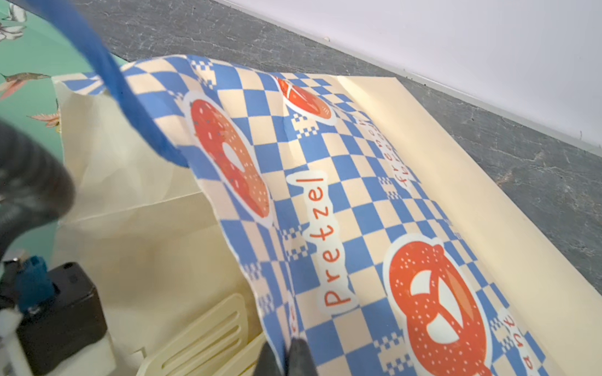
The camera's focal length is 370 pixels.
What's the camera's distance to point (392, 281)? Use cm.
about 15.7 cm
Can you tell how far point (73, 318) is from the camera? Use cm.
about 15.3 cm
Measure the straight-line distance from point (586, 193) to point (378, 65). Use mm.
about 317 mm
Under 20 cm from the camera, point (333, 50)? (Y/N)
N
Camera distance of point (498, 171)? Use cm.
about 48.7 cm
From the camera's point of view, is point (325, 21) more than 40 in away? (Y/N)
N
